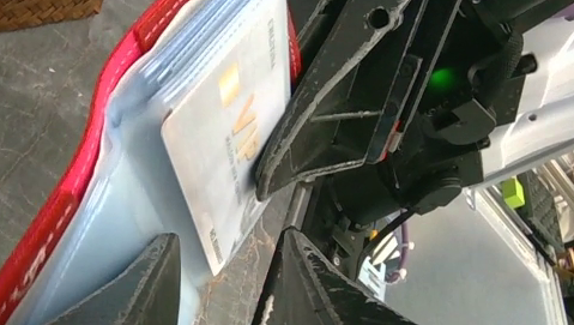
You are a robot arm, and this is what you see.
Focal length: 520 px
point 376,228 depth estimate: 21 in.
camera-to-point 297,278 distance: 4 in.
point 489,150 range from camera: 16 in.
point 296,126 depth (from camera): 7 in.
